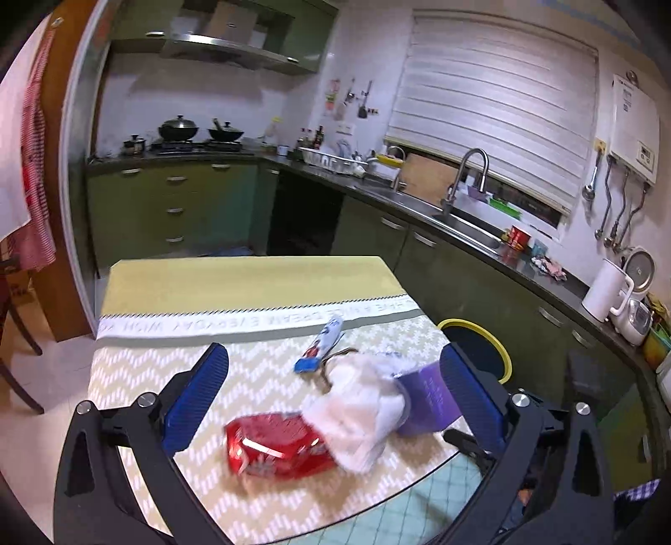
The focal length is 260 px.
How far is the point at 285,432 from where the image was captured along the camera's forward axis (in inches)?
8.22

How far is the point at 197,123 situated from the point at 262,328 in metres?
2.120

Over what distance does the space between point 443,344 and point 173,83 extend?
2.380 meters

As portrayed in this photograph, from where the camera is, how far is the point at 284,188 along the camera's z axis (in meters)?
1.640

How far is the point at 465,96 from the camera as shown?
122.9 cm

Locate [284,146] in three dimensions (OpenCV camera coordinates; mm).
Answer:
(-444, -1162, 2114)

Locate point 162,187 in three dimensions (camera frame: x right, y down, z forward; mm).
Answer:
(-1111, -570, 1348)

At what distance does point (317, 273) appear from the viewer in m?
0.564

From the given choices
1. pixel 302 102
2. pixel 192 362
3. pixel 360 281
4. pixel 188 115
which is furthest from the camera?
pixel 302 102

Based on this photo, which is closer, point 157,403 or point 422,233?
point 157,403

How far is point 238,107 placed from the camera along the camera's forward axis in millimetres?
1855

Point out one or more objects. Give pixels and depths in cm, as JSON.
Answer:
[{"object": "blue-white tube", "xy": [321, 344], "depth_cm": 35.9}, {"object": "table", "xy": [252, 294], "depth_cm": 46.1}, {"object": "red wrapper", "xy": [277, 445], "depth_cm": 19.1}]

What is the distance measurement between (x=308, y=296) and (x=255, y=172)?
1.620m

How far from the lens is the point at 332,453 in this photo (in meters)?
0.199

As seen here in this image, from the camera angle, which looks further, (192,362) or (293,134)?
(293,134)

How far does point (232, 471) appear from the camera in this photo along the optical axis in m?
0.169

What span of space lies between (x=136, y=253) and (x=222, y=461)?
1.780m

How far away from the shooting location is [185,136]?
4.779 ft
